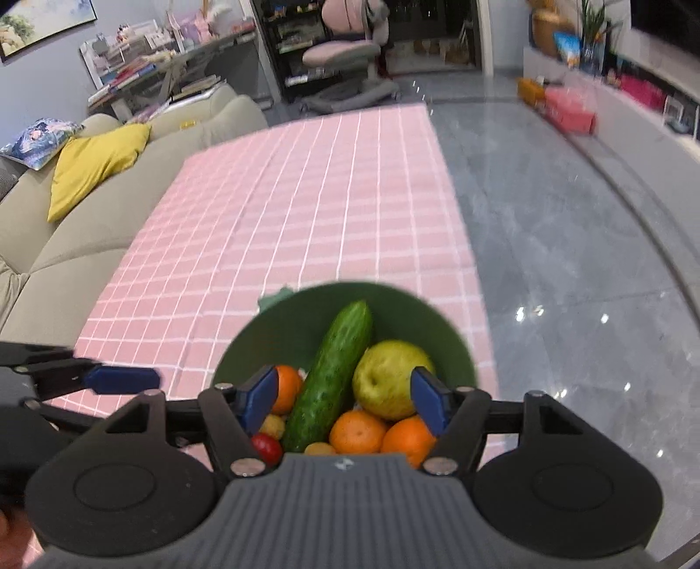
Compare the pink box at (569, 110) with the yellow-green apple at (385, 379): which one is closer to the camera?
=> The yellow-green apple.
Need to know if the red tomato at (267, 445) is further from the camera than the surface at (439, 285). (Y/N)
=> N.
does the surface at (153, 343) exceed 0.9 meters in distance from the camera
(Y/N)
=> N.
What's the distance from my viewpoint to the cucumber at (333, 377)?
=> 24.8 centimeters.
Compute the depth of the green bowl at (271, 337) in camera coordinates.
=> 27.4 centimeters.
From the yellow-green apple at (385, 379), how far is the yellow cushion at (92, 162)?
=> 129.8 centimeters.
